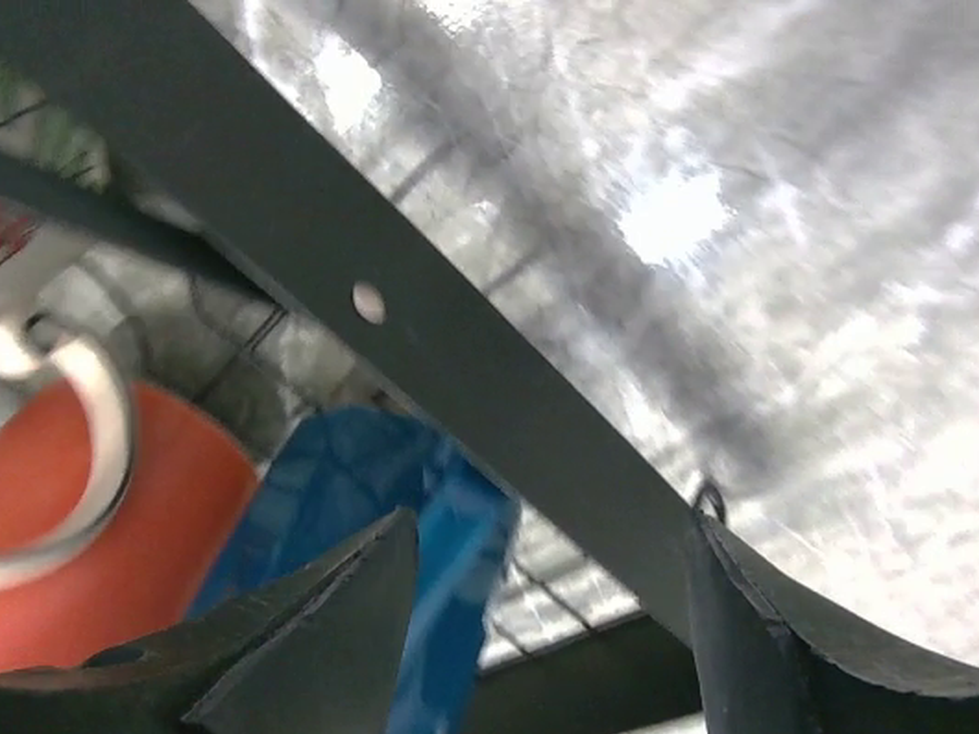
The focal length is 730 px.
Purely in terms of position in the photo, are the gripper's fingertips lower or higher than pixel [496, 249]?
lower

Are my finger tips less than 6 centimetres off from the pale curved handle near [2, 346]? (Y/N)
N

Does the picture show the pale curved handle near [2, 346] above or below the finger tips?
above

